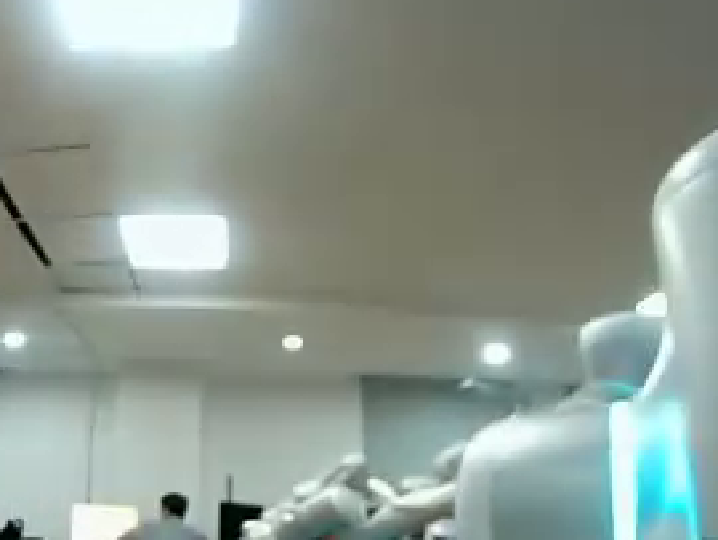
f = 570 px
- Determine whether the spot at pixel (506,208) is positioned farther from the camera than the spot at pixel (83,325).
= No
- I want to know how far the spot at pixel (243,190) is from the camera. Use metres. Round it. Digits only.
= 2.8
- When you look at this photo, can you tell me which of the two, the spot at pixel (349,142) or the spot at pixel (607,219), is positioned farther away from the camera that took it?
= spot at pixel (607,219)
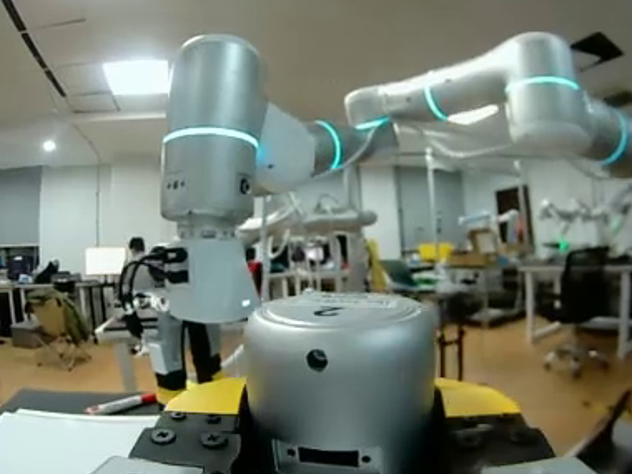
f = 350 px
- Determine whether the spot at pixel (323,418) is positioned farther from the camera than the spot at pixel (87,298).
= No
- I want to know how far the spot at pixel (310,142) is from the camera. Use metres. Round it. Digits only.
= 0.5
- When you look at this photo, can you tell me which of the two, the spot at pixel (559,188) or the spot at pixel (459,188), is positioned farther away from the camera that took it?
= spot at pixel (459,188)
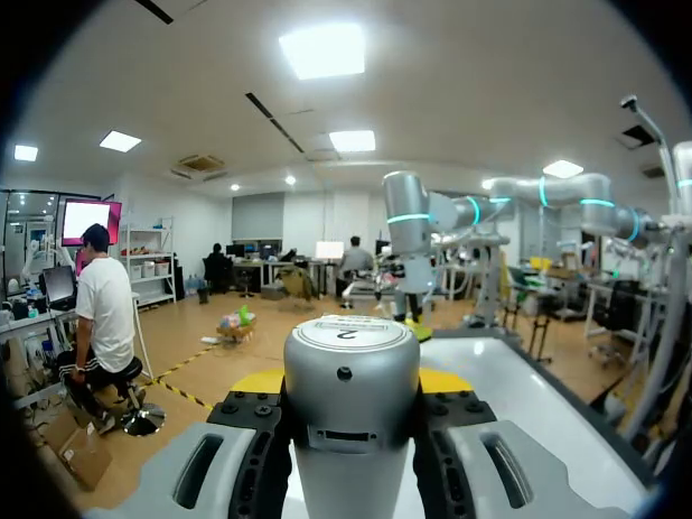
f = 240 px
- Determine whether the spot at pixel (161,195) is positioned farther from the camera than the spot at pixel (373,351).
= Yes
- I want to know how far the spot at pixel (188,276) is from the camera. Use metres. Round it. Digits only.
= 4.4
- When you look at this photo, can you tell me which of the two, the spot at pixel (475,346) or the spot at pixel (381,232), is positioned farther away from the camera that took it?
= spot at pixel (381,232)
